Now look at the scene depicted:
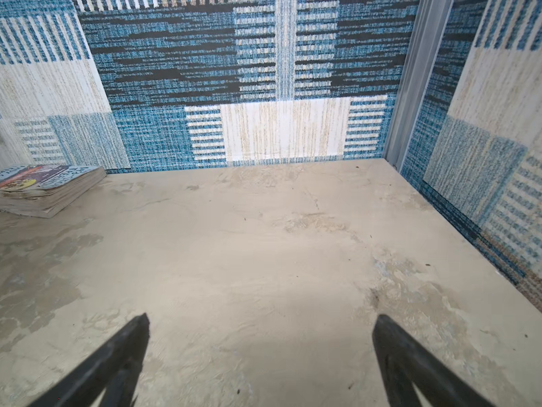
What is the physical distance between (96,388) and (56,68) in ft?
1.771

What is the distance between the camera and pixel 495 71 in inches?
11.71

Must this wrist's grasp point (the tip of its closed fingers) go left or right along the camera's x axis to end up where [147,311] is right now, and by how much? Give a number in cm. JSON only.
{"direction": "left", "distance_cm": 11.7}

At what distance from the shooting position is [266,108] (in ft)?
1.470

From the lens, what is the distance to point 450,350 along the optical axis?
0.649ft

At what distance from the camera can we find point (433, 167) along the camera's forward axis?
1.352 feet

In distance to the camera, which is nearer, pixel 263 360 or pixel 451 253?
pixel 263 360

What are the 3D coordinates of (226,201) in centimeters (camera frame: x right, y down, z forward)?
(-7.3, -0.3, 36.7)

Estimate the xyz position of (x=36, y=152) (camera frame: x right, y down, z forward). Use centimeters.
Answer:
(-49.4, -10.0, 45.5)

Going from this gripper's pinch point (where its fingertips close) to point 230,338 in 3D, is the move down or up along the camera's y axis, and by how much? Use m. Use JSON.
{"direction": "down", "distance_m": 0.062}

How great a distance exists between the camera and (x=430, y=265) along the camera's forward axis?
0.265 m

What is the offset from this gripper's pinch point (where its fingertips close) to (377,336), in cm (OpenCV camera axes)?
(4.8, 0.1, 0.1)

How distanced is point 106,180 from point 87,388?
1.517 feet

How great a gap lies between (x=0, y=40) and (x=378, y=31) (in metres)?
0.638

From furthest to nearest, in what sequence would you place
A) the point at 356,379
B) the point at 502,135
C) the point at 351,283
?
1. the point at 502,135
2. the point at 351,283
3. the point at 356,379

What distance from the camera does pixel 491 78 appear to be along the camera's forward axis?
0.303 meters

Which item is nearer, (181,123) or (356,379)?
(356,379)

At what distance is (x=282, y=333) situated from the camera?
205mm

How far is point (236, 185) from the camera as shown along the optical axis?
1.325 ft

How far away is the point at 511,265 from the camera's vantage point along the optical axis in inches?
11.56

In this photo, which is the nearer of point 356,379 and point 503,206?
point 356,379

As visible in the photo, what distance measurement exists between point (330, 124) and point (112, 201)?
0.425 m

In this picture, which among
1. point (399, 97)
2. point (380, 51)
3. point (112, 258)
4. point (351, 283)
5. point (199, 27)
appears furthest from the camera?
point (399, 97)

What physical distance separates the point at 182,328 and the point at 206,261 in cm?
7.5

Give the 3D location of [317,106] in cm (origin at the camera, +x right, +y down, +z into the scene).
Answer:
(9.0, -17.9, 45.3)

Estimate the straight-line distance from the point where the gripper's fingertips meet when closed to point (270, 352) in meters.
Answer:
0.119

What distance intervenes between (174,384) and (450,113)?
481mm
